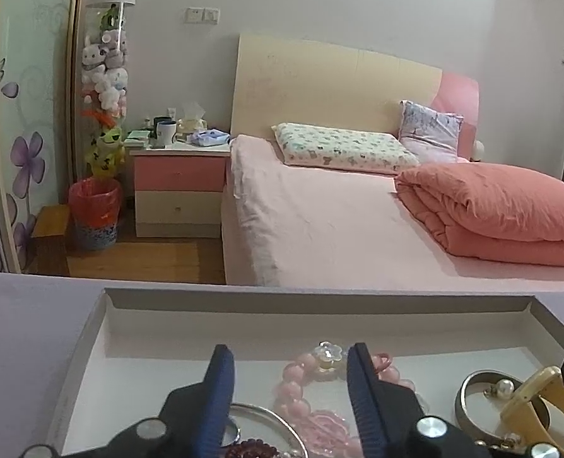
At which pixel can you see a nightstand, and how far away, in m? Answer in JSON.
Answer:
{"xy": [180, 191], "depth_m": 1.777}

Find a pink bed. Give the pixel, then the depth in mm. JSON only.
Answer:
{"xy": [325, 223], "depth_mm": 1191}

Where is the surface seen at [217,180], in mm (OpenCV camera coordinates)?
(-300, -227, 1784)

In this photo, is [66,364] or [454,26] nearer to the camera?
[66,364]

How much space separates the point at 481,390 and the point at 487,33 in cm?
255.1

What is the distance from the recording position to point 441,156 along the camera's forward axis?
193.3cm

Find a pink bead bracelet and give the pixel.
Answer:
(310, 416)

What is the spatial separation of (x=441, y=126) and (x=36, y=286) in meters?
2.17

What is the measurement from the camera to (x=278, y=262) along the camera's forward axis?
37.38 inches

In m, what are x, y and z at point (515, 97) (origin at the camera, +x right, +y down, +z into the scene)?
(1.587, -0.942, 2.217)

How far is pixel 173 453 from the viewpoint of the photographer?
0.07 metres

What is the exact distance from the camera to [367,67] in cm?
195.5

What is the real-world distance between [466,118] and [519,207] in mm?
1311

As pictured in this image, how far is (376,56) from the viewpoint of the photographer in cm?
194.2

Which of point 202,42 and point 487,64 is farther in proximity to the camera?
point 487,64

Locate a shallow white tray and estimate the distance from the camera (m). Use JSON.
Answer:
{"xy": [89, 349], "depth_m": 0.183}

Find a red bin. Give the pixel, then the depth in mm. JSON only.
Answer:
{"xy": [94, 213], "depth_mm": 1606}

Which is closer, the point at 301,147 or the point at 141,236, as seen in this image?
the point at 301,147

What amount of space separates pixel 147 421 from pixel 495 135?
2770mm

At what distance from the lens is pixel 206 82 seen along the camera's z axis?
1915mm

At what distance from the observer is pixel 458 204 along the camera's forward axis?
1.11 meters

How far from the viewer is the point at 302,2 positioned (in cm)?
181.3
